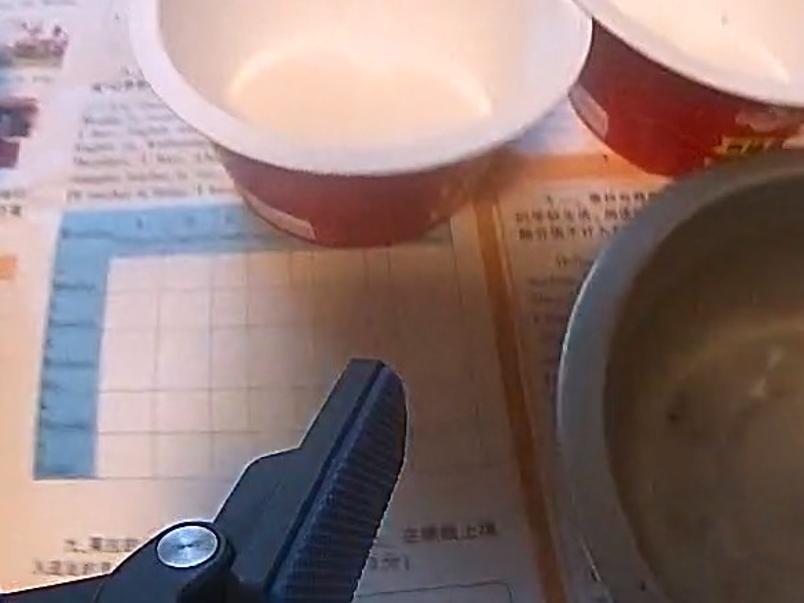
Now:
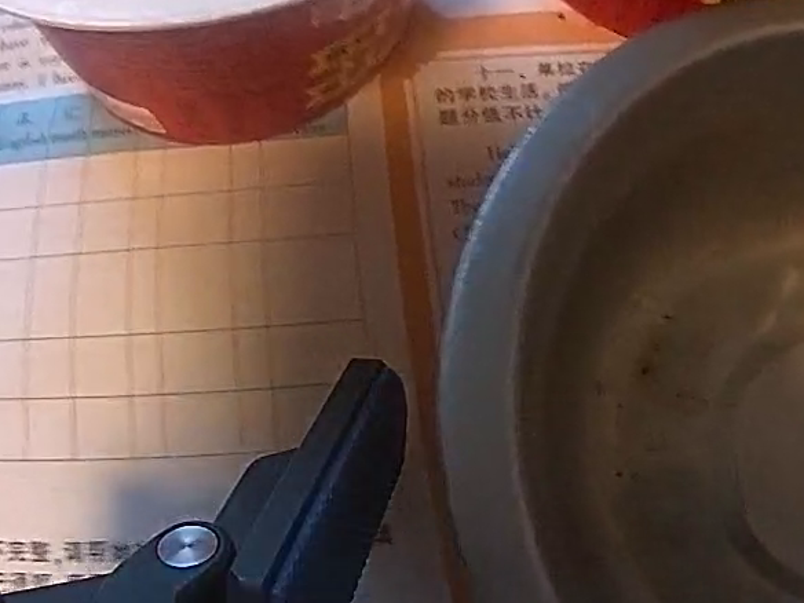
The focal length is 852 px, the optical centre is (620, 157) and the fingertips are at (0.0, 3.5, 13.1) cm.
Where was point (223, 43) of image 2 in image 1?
[386, 183]
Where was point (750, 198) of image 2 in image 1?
[746, 296]
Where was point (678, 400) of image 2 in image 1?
[696, 438]
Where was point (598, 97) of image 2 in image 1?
[646, 230]
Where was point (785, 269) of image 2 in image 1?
[771, 347]
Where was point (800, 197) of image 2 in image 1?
[783, 295]
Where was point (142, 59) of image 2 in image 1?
[321, 189]
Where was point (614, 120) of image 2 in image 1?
[657, 246]
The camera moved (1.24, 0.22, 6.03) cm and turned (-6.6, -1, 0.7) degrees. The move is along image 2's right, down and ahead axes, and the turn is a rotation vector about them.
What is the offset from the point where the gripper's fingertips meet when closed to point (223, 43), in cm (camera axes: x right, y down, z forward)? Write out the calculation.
In image 1: (386, 183)
Lens distortion: too large to triangulate
Depth ≈ 11.2 cm
Right of the camera ≈ -5.7 cm
Down from the camera ≈ -1.6 cm
From the fingertips = (right, down, depth) - fingertips = (-5.7, -1.6, 11.2) - (0.0, 3.5, 13.1) = (-5.7, -5.1, -1.9) cm
Is that point where the fingertips would close? no
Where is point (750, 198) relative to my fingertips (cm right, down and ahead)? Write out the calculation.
In image 1: (746, 296)
Lens distortion: too large to triangulate
Depth ≈ 14.7 cm
Right of the camera = (x - centre x) × depth / focal length = (750 - 620) × 14.7 / 852 = 2.2 cm
Down from the camera = (y - centre y) × depth / focal length = (198 - 157) × 14.7 / 852 = 0.7 cm
From the fingertips = (right, down, depth) - fingertips = (2.2, 0.7, 14.7) - (0.0, 3.5, 13.1) = (2.2, -2.8, 1.6) cm
Is that point where the fingertips would close? no
